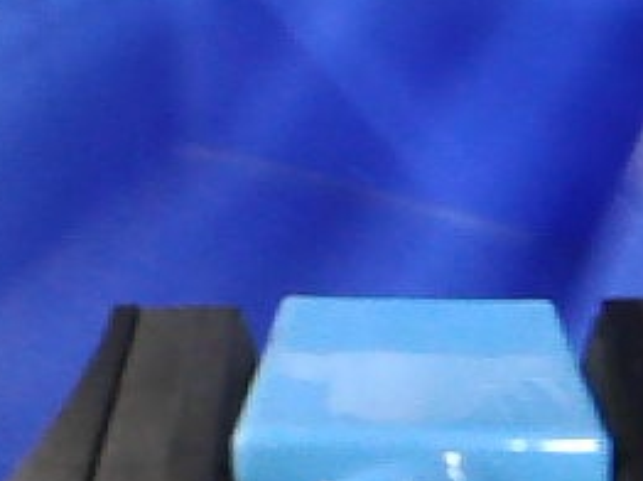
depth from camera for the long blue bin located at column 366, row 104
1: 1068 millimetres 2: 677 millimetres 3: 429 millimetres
2

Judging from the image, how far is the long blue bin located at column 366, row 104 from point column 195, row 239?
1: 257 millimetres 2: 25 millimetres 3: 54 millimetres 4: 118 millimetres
4

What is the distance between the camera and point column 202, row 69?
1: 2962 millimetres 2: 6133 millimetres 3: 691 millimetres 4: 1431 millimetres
3

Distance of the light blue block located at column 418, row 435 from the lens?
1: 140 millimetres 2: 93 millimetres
2

